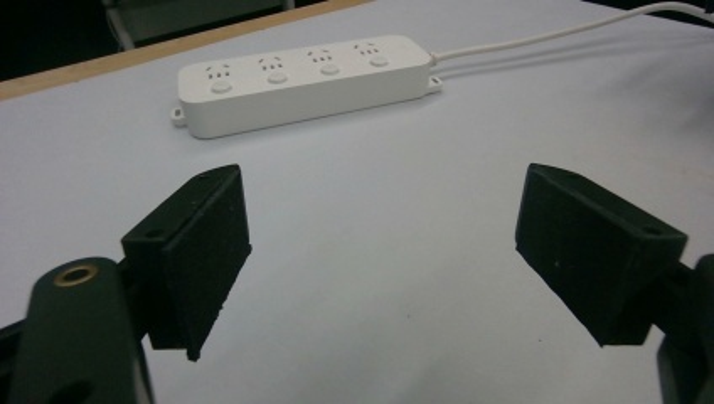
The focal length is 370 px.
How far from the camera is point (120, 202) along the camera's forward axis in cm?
23.0

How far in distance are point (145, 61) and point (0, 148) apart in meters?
0.162

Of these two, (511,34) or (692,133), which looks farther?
(511,34)

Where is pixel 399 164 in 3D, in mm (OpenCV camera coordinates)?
(30, -27, 256)

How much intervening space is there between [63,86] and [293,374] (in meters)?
0.369

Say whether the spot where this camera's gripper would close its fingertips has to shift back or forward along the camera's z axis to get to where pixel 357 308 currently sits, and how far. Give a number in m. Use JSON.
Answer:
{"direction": "forward", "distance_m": 0.064}

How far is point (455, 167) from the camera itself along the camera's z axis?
0.254 metres

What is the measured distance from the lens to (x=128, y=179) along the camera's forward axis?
0.247m

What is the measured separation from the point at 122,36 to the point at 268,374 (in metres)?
1.790

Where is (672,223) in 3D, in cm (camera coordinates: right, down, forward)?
(18.6, 1.2, 21.4)

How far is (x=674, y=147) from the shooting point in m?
0.269

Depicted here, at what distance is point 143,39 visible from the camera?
1653 millimetres

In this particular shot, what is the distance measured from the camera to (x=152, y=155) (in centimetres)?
26.6

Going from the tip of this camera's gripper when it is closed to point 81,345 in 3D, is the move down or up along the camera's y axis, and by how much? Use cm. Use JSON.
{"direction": "down", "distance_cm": 1.9}

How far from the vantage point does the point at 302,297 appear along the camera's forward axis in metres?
0.181

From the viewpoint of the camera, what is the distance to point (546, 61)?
0.374m

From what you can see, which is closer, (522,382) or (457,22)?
(522,382)

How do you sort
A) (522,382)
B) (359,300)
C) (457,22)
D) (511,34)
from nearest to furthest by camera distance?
(522,382) < (359,300) < (511,34) < (457,22)

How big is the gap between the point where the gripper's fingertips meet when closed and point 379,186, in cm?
12.9

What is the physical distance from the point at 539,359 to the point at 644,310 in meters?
0.099

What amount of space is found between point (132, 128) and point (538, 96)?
0.344 meters

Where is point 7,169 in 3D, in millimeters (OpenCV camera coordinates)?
(-247, -23, 256)

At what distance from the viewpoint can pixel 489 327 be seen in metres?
0.168

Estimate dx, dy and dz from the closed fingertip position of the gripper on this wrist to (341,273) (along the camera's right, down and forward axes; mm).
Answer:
(-18, 35, 79)

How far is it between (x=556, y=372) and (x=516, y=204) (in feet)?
0.338

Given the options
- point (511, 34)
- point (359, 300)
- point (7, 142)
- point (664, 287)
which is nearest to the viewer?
point (664, 287)
